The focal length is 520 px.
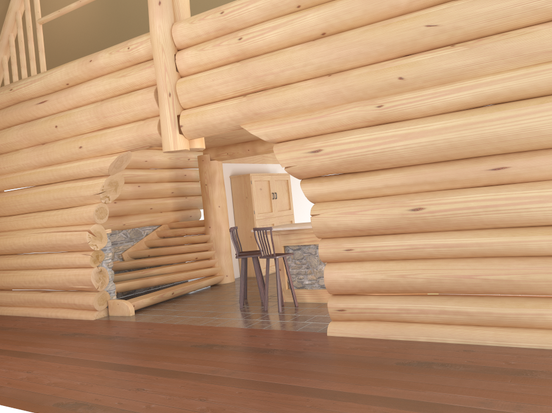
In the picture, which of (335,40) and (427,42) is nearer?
(427,42)

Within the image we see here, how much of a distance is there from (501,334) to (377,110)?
2742 mm

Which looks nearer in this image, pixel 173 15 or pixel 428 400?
pixel 428 400

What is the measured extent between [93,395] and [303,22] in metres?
4.86

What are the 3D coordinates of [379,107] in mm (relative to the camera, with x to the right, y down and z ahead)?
(1186, -1136, 6002)

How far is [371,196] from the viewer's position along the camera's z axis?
20.5 ft

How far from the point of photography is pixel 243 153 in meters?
11.1

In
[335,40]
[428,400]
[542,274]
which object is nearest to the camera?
[428,400]

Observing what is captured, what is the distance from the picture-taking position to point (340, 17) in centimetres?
624

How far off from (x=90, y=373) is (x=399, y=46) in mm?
5015

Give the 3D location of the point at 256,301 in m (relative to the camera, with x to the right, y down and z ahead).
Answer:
(-0.35, 1.66, 9.13)

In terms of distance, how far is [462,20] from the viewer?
5.44 m

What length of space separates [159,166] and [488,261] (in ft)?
27.5

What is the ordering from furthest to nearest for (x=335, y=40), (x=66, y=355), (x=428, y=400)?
1. (x=66, y=355)
2. (x=335, y=40)
3. (x=428, y=400)

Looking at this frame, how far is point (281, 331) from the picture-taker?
685 centimetres

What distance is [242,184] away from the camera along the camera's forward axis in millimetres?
12184

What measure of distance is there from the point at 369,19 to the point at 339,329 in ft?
12.2

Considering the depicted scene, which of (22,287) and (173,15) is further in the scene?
(22,287)

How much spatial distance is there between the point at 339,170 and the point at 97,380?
3597 mm

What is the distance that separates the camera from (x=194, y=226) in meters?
12.1

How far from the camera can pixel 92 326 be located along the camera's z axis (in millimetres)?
8301

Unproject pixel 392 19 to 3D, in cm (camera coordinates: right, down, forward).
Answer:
(133, -214, 595)

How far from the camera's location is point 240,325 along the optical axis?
7.38 m
